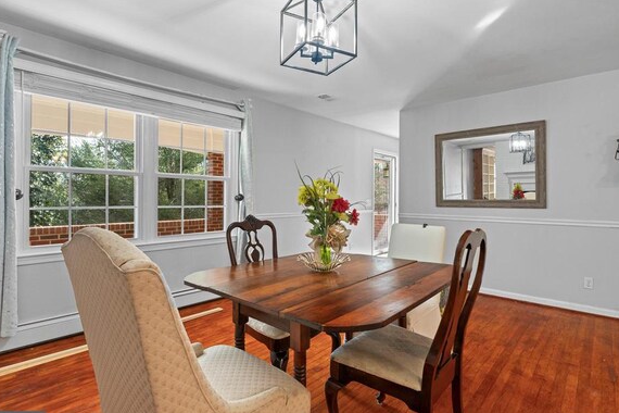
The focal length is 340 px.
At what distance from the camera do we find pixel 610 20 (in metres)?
2.29

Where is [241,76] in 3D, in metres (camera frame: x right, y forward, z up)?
(-0.69, 3.51, 1.33)

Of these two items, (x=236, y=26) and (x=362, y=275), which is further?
(x=236, y=26)

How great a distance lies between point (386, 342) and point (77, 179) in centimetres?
280

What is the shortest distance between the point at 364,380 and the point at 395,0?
7.06ft

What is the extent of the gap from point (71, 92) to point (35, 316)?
175cm

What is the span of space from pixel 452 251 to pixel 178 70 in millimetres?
3704

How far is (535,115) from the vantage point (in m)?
3.63

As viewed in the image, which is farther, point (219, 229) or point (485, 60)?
point (219, 229)

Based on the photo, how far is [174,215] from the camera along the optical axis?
3.55 meters

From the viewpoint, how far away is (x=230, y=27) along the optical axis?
2.50m

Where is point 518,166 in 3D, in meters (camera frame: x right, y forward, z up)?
(2.32, 3.72, 0.44)

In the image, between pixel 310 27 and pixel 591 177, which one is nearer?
pixel 310 27

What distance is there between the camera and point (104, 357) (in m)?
1.00

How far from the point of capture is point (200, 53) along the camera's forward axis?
9.74 feet

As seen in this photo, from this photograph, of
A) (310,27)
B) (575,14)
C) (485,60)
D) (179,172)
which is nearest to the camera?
(310,27)

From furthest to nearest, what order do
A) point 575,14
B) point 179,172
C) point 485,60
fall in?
point 179,172 → point 485,60 → point 575,14

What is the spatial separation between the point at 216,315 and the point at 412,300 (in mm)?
2407

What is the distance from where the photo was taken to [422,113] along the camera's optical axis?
14.7 feet

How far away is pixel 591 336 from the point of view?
9.15 ft

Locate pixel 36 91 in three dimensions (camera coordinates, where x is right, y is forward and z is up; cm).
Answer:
(-202, 256, 85)

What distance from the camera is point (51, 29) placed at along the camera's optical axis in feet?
8.48

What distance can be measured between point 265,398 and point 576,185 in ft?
12.4
